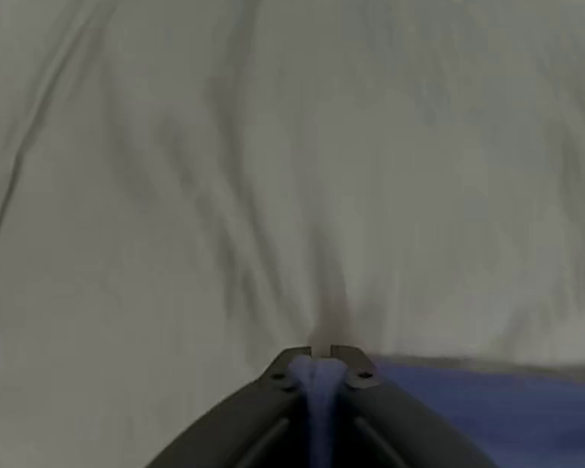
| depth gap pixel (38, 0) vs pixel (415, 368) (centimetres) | 7.5 |
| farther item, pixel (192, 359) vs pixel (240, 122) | pixel (240, 122) |
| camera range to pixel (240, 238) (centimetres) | 13.5 |
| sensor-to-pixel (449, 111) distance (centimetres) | 14.6 |
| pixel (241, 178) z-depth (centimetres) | 14.2 |
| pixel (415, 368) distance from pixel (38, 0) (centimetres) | 25.7 |
